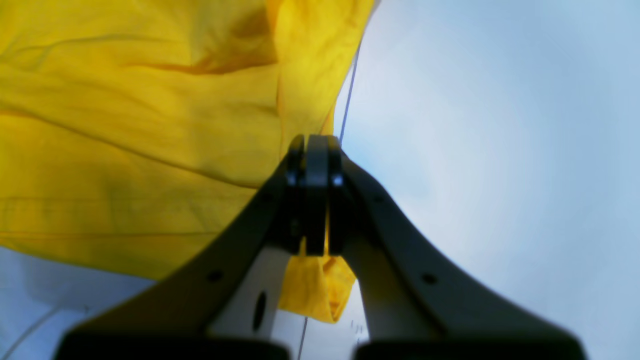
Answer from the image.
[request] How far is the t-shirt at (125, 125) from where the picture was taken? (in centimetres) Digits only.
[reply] 16.8
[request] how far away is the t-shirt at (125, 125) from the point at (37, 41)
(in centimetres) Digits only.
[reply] 7.1
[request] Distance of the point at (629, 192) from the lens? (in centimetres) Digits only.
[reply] 18.1
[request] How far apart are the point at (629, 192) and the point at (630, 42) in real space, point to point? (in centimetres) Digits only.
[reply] 10.0
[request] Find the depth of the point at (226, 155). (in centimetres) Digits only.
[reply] 17.1
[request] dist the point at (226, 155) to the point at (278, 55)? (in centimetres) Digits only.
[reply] 6.9
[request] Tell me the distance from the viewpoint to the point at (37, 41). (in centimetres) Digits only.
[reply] 16.1
